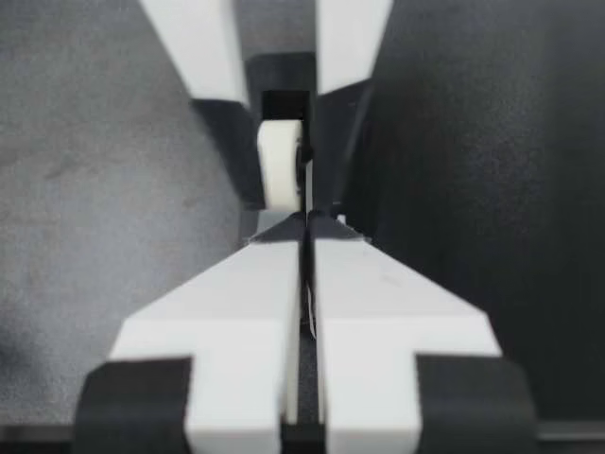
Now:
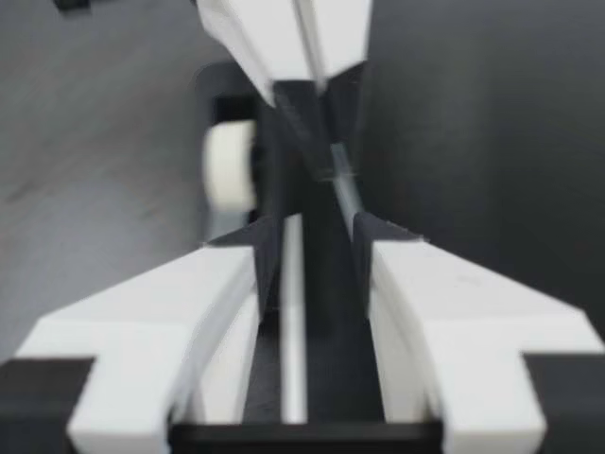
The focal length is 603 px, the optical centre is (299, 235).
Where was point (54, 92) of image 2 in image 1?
[97, 68]
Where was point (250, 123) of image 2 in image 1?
[297, 122]
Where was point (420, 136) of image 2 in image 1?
[477, 136]
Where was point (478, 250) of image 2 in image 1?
[532, 263]
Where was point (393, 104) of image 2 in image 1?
[451, 100]
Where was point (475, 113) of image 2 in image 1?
[539, 115]
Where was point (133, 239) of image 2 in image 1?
[175, 228]
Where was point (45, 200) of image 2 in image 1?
[87, 181]
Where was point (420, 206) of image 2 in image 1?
[473, 212]
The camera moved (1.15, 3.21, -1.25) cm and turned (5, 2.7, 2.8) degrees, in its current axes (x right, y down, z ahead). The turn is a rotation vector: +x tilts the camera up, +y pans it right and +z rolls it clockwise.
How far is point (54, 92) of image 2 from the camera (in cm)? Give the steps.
In image 1: (97, 68)
Lens distortion: small
With the camera's turn undone = (97, 68) rotated by (-5, -2.7, -2.8) degrees = (62, 132)
Parallax in y = 132 − 92 = 40 px
Pixels from centre = 132 − 235 = -103 px
Depth = (focal length × move down − pixels from centre × move ahead) / parallax = (603 × 3.21 − (-103) × (-1.25)) / 40 = (1935.63 − 128.75) / 40 = 1806.88 / 40 = 45.2 cm
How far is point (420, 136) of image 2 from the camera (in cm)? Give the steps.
In image 1: (477, 136)
Lens distortion: small
With the camera's turn undone = (477, 136) rotated by (-5, -2.7, -2.8) degrees = (441, 183)
Parallax in y = 183 − 136 = 47 px
Pixels from centre = 183 − 235 = -52 px
Depth = (focal length × move down − pixels from centre × move ahead) / parallax = (603 × 3.21 − (-52) × (-1.25)) / 47 = (1935.63 − 65) / 47 = 1870.63 / 47 = 39.8 cm
